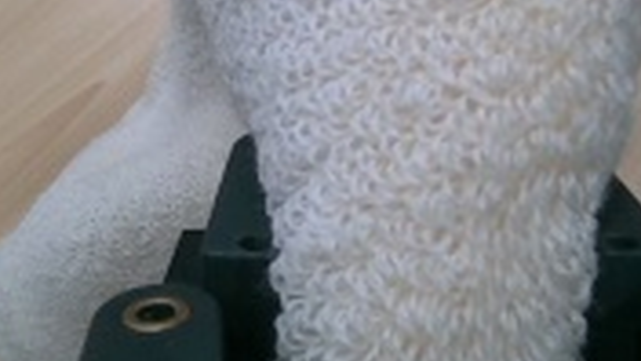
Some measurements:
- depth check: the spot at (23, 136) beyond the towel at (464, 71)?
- yes
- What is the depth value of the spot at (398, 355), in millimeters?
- 75 mm
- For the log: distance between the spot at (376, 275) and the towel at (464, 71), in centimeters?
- 2.2 cm
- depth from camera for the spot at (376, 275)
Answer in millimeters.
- 76 mm
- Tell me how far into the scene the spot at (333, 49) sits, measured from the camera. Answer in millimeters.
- 82 mm
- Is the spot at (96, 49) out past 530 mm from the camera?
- no
